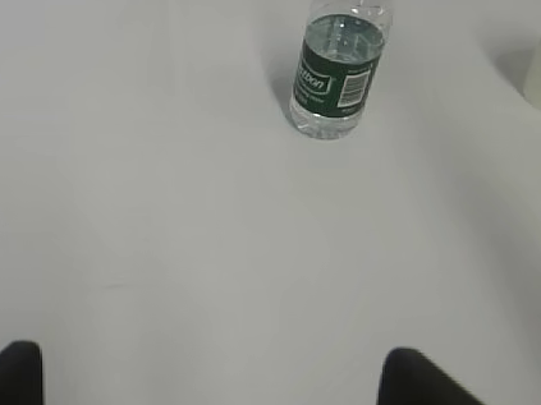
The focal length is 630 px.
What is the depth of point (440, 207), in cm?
46.5
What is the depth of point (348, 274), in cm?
42.4
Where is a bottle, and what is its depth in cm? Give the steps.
Location: (352, 7)
Edges: (309, 19), (385, 38)
Apparent size = sqrt((385 - 309)^2 + (38 - 19)^2) = 78 px
Actual size: about 5.4 cm
Distance = focal length * actual size / apparent size = 630 * 5.4 / 78 = 43.6 cm
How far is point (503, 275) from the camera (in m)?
0.43
